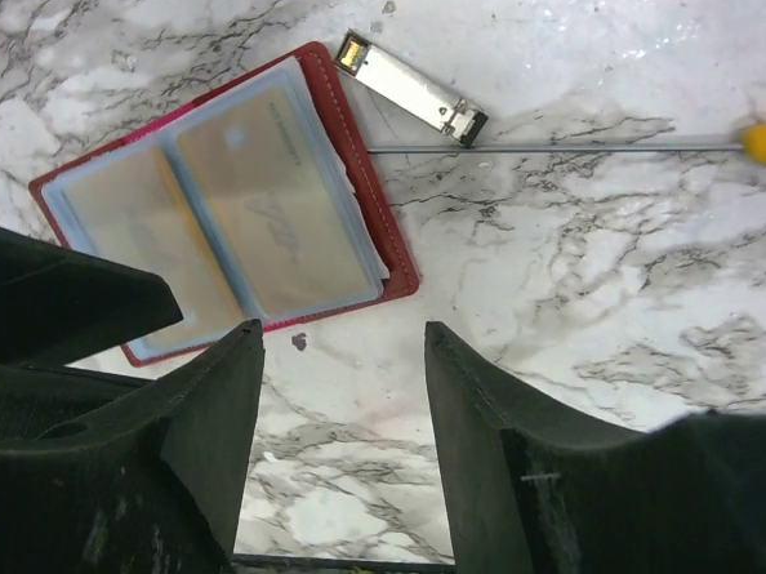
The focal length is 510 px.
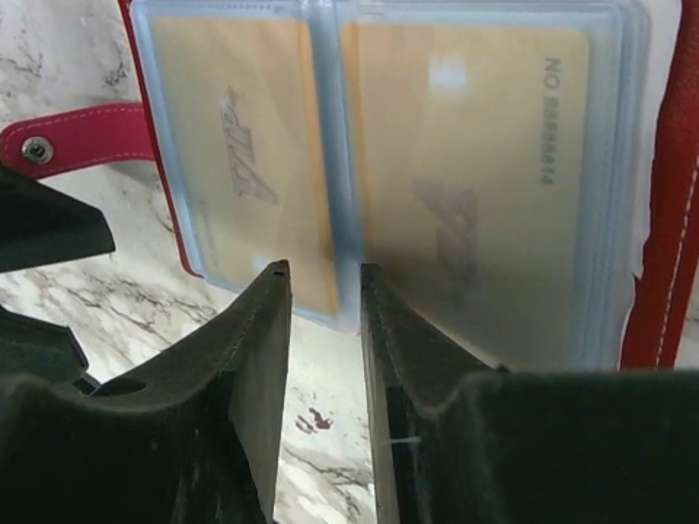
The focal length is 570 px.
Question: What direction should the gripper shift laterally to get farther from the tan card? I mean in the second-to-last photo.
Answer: right

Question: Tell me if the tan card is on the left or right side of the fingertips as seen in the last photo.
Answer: left

